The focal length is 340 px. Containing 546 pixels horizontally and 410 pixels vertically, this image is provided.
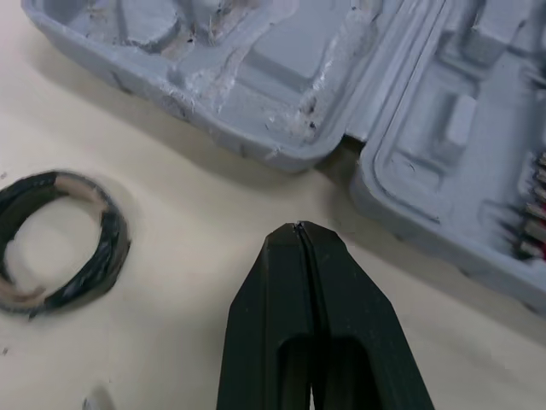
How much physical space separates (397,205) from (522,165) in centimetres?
6.2

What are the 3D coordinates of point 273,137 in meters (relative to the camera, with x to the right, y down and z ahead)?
(0.000, -0.020, 0.097)

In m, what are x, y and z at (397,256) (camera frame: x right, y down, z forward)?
(0.043, 0.017, 0.114)

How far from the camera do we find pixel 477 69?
13.1cm

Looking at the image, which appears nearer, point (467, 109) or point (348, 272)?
point (348, 272)

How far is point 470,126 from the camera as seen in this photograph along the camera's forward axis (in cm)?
11.5

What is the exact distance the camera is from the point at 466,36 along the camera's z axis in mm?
126

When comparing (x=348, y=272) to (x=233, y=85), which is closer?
(x=348, y=272)

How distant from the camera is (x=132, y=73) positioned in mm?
94

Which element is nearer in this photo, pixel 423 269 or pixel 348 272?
pixel 348 272

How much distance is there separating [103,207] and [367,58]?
0.101m

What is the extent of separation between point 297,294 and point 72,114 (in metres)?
0.102

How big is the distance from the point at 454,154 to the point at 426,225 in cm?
3.0

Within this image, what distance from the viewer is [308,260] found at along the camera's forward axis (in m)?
0.071

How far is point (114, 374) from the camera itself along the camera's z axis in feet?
0.290

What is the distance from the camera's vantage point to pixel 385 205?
3.71 inches

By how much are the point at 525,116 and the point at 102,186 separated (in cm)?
15.7

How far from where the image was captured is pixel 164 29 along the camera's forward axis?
0.110 m

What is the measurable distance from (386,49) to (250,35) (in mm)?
49

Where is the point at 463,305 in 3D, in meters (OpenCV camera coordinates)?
(0.065, 0.033, 0.113)

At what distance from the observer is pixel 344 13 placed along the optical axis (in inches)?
5.23
